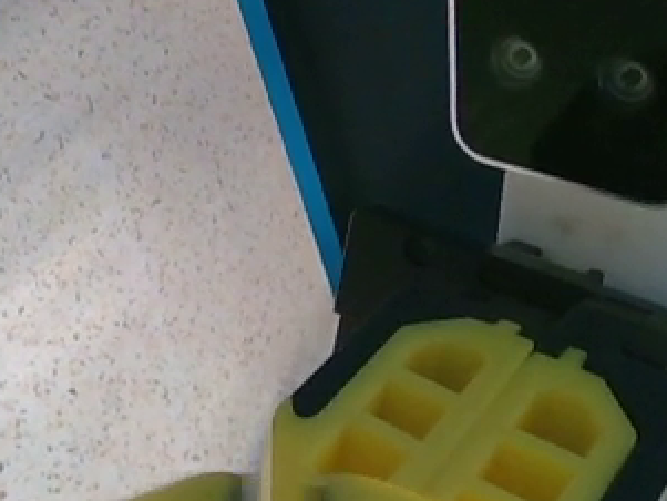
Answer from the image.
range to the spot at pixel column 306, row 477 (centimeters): 11.7
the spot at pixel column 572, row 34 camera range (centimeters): 13.4
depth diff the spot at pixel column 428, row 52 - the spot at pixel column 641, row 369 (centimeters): 49.2
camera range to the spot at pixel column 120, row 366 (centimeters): 39.1
